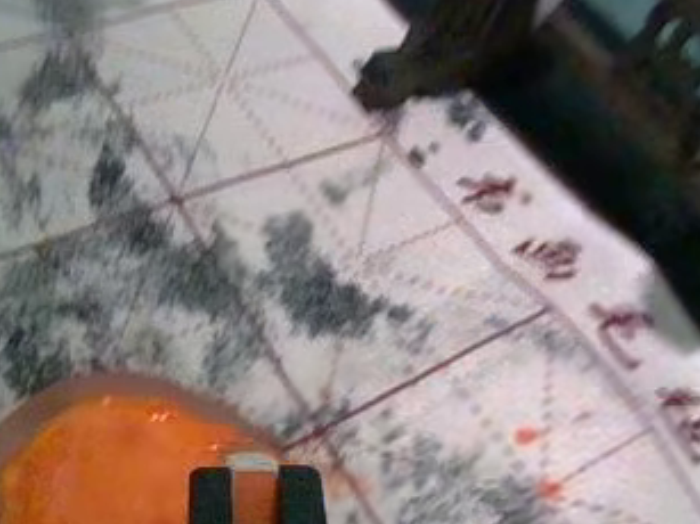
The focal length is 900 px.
Q: Is the small orange-ended block at (x=254, y=520) at a shallower depth than pixel (x=90, y=393)?
A: yes
Q: Is pixel (x=277, y=436) at a shallower depth than pixel (x=64, y=516)?
A: no
Q: Is pixel (x=575, y=206) at a shallower depth than pixel (x=692, y=33)?
A: no
Q: Checking: how far is pixel (x=224, y=260) from my camera right now? Report lengths in mm.
A: 315 mm
